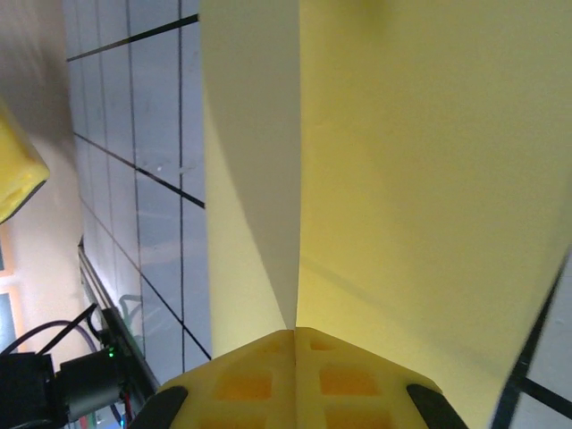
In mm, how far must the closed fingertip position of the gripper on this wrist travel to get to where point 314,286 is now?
47

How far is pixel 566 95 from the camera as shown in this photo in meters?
0.070

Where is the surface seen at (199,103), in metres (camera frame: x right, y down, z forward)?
(-0.047, -0.063, 0.194)

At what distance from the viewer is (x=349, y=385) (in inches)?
2.84

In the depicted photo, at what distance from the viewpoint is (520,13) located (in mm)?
74

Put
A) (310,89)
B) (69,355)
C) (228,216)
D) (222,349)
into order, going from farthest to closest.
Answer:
(69,355) > (222,349) > (228,216) > (310,89)

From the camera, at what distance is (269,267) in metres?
0.162

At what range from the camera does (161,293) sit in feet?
0.953

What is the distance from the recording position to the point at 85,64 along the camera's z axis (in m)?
0.409

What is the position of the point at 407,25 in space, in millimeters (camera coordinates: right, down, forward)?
(33, -52, 94)

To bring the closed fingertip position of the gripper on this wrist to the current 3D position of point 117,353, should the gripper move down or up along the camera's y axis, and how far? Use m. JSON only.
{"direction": "down", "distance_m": 0.123}

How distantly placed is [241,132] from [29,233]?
23.17 inches

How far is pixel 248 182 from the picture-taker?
16.7cm

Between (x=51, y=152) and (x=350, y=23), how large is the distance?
61.9 cm

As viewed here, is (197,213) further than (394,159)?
Yes

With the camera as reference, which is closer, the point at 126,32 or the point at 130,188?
the point at 126,32

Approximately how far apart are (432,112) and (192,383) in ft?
0.279

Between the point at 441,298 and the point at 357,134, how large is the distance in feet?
0.179

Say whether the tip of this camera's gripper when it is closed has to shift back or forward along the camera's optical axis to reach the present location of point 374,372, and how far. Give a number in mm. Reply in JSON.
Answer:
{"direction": "back", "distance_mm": 25}

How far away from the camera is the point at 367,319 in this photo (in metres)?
0.119

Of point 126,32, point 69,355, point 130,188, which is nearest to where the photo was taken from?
point 126,32

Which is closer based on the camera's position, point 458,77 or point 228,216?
point 458,77

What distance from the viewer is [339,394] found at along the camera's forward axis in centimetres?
7.2

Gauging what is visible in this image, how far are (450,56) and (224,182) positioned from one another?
0.403 ft

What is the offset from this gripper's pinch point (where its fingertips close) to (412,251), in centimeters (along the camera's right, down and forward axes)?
(3.5, -2.5, 0.9)

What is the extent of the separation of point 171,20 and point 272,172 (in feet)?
0.431

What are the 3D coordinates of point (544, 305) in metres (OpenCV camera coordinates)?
(0.058, 0.019, 0.078)
